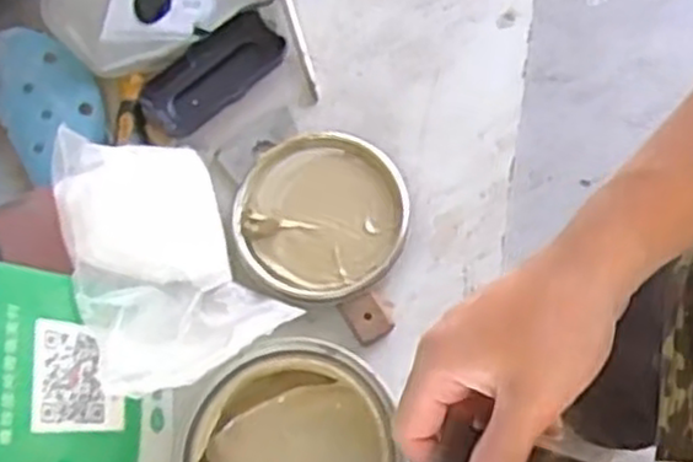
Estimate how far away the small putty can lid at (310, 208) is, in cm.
61.8
